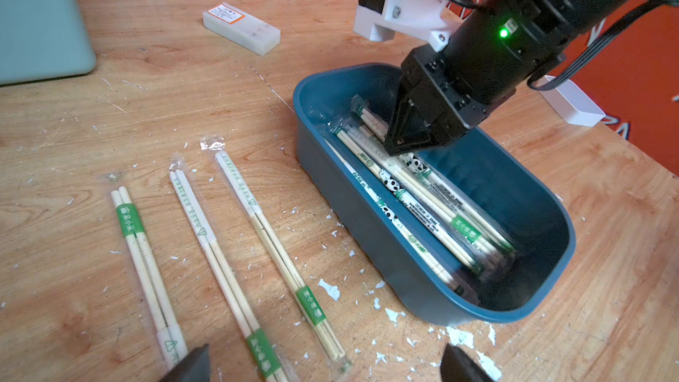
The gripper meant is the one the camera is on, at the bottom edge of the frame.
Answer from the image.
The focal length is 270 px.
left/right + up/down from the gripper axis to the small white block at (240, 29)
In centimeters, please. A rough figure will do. It's 11 cm left and 13 cm up in the gripper's frame.
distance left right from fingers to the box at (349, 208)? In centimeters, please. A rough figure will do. It's 2 cm right.
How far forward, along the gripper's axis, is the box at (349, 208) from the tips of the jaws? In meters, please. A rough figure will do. The box at (349, 208) is 0.14 m ahead.
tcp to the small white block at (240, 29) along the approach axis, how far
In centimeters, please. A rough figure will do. Close to 36 cm.
